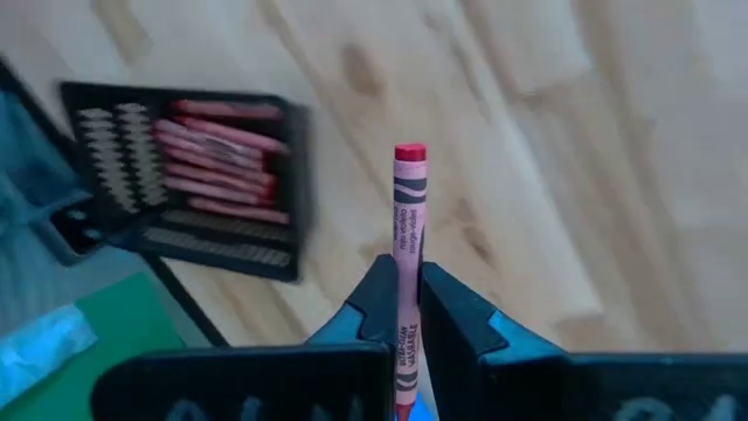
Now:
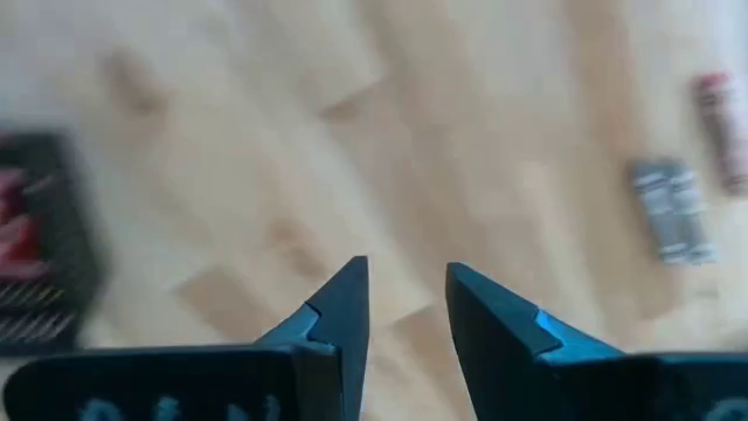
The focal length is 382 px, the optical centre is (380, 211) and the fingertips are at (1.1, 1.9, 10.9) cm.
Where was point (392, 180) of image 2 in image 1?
[580, 175]
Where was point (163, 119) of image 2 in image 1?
[379, 103]
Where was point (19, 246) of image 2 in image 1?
[264, 196]
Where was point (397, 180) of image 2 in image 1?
[587, 176]
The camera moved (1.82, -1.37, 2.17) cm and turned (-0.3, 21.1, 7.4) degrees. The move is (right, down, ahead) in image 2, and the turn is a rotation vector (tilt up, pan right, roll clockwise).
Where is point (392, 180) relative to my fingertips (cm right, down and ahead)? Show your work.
Same point in image 1: (580, 175)
Lens distortion: small, but the point shifts too little to triangulate reliably
Estimated depth ≈ 21.7 cm
Right of the camera = (x - centre x) × depth / focal length = (392 - 380) × 21.7 / 382 = 0.7 cm
Down from the camera = (y - centre y) × depth / focal length = (180 - 211) × 21.7 / 382 = -1.8 cm
From the fingertips = (right, down, depth) - fingertips = (0.7, -1.8, 21.7) - (1.1, 1.9, 10.9) = (-0.4, -3.7, 10.8) cm
If I closed now, would that point be between the fingertips? no
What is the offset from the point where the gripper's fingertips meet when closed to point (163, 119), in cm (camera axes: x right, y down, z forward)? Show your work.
Same point in image 1: (379, 103)
Lens distortion: small
With the camera's turn undone = (379, 103) rotated by (0.3, -21.1, -7.4) degrees = (216, 103)
Shift in x = 216 - 163 = 53 px
Pixels from centre = 216 - 380 = -164 px
Depth = (focal length × move right - pixels from centre × move ahead) / shift = (382 × 1.82 - (-164) × 2.17) / 53 = (695.24 - (-355.88)) / 53 = 1051.12 / 53 = 19.8 cm
Right of the camera ≈ -11.4 cm
Down from the camera ≈ -4.8 cm
From the fingertips = (right, down, depth) - fingertips = (-11.4, -4.8, 19.8) - (1.1, 1.9, 10.9) = (-12.5, -6.7, 8.9) cm
If I closed now, would that point be between the fingertips? no
